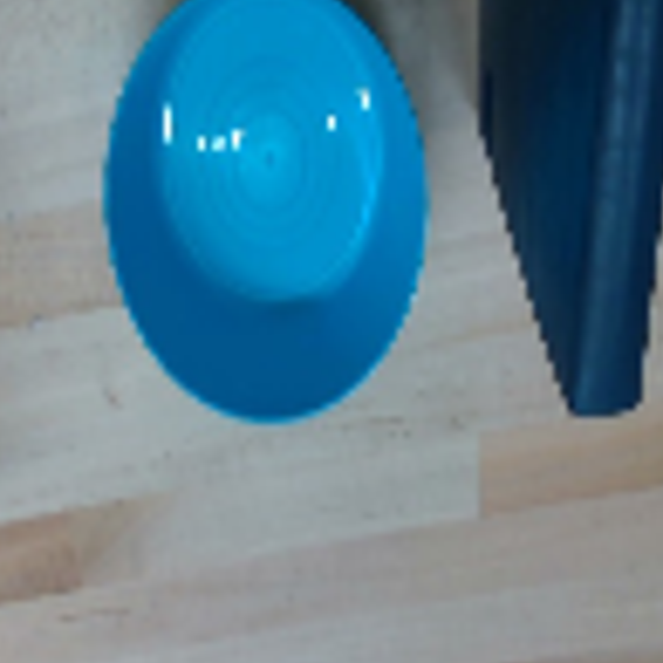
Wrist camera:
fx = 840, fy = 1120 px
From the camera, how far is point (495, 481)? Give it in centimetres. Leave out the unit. 38.4
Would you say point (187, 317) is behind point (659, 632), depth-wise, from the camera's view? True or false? False.
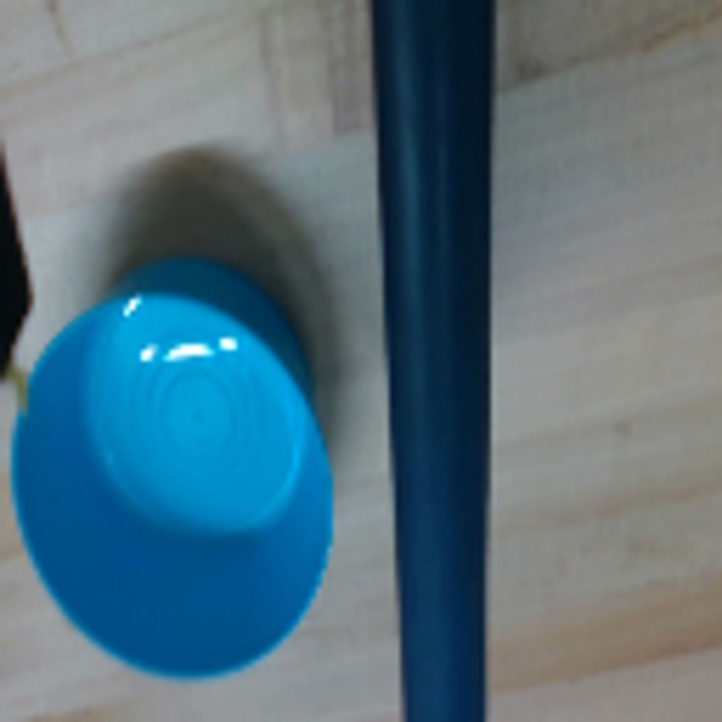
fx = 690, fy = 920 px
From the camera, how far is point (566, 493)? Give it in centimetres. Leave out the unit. 29.7
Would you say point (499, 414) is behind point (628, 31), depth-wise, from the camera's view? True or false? True.
